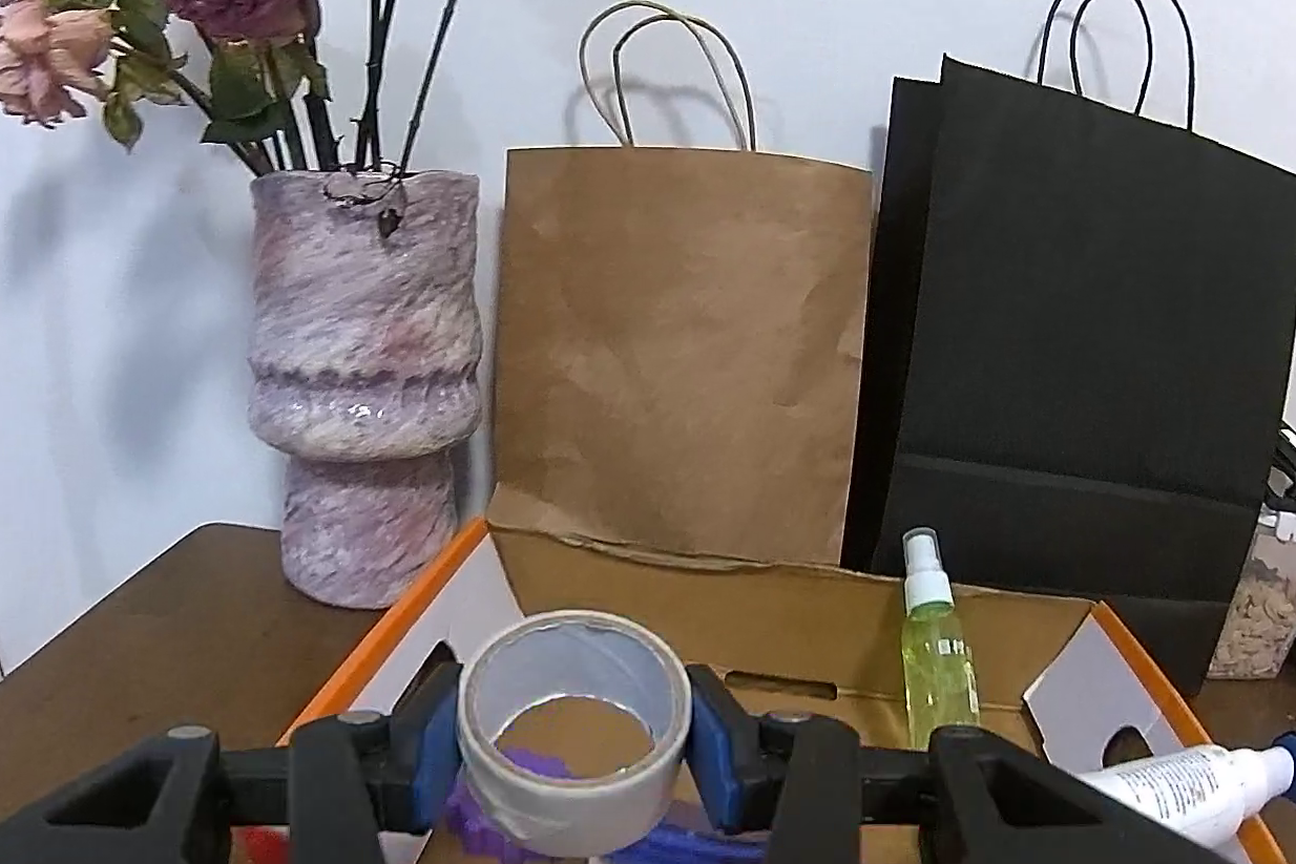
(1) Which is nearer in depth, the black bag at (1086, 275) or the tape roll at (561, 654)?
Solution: the tape roll
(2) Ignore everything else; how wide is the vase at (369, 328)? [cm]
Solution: approximately 12.4 centimeters
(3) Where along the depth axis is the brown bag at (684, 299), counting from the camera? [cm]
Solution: approximately 40.4 centimeters
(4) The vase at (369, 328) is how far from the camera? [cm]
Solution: approximately 36.8 centimeters
